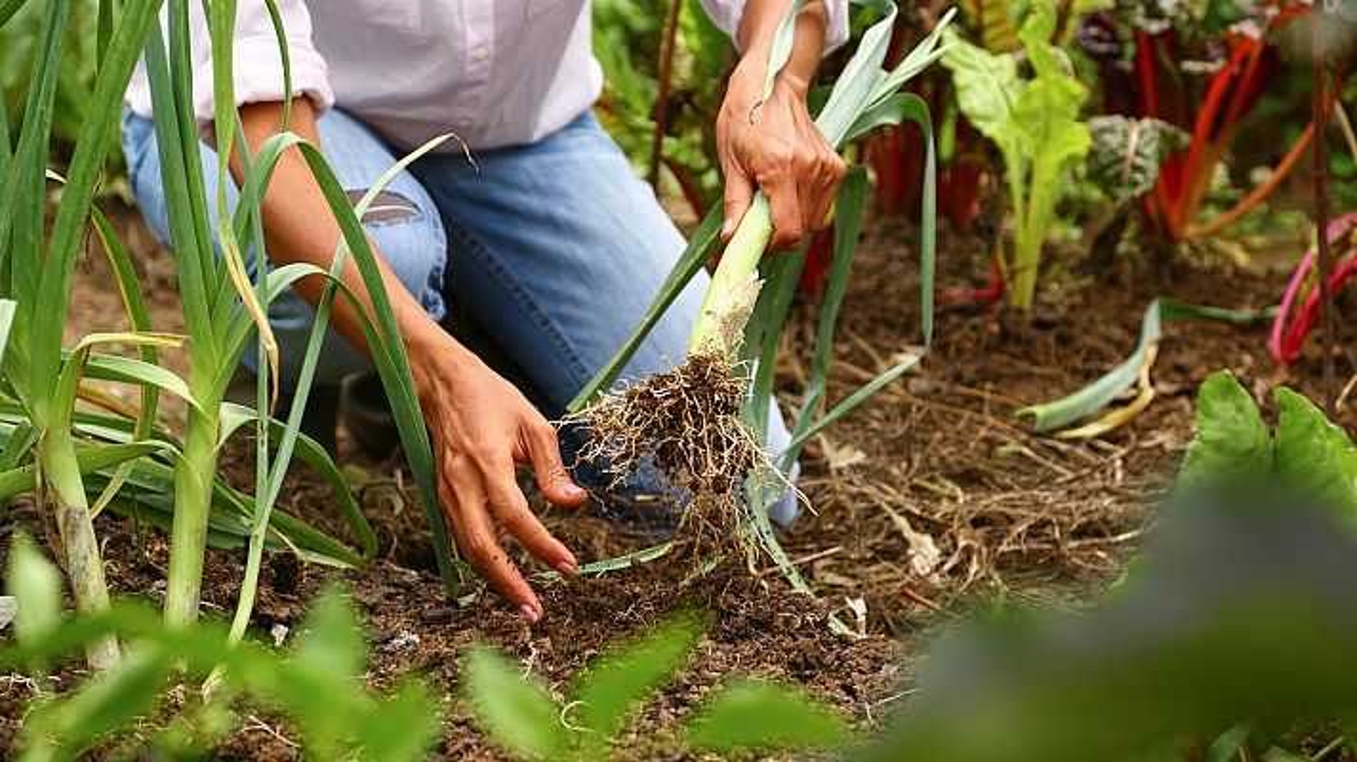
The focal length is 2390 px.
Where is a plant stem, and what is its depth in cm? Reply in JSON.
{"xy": [77, 538], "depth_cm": 118.7}
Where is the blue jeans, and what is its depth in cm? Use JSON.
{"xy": [494, 252], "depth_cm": 181.8}
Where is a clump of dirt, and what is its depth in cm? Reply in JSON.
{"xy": [683, 444], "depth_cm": 134.5}
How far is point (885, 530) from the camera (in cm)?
171.6
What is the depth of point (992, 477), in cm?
186.8
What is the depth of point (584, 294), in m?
1.790
